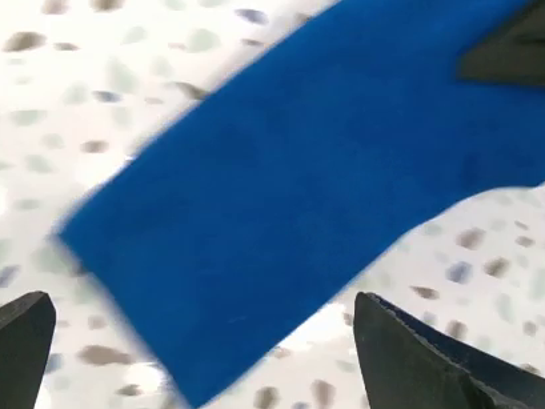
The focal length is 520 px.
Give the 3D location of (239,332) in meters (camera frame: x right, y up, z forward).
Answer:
(-0.021, -0.080, 0.324)

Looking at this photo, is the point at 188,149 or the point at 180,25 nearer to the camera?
the point at 188,149

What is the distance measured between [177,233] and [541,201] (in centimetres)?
27.9

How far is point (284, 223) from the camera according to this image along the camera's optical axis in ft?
1.05

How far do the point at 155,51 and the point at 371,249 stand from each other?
0.19m

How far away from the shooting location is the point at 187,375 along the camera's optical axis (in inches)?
12.47

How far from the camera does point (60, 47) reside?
0.998 ft

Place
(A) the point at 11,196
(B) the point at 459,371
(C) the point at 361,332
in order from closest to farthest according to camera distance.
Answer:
(B) the point at 459,371, (C) the point at 361,332, (A) the point at 11,196

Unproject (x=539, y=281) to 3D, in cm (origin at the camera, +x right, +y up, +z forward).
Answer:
(19.9, -5.8, 40.3)

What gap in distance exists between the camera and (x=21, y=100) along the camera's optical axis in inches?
11.65

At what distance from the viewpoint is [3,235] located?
289 mm

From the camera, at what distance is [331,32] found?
0.29 metres

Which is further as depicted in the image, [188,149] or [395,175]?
[395,175]

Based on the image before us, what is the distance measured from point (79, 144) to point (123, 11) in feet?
0.29

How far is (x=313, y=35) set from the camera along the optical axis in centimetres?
29.3

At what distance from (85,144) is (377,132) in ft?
0.57

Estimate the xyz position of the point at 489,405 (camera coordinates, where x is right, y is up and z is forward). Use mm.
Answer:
(31, -29, 77)

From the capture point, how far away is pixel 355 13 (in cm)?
29.3

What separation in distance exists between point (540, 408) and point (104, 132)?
0.28 m

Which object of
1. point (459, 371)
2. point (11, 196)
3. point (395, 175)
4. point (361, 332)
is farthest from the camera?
point (395, 175)

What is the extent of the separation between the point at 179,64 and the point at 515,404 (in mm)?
292

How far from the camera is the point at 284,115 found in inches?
11.89

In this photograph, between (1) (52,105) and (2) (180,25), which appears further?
(2) (180,25)
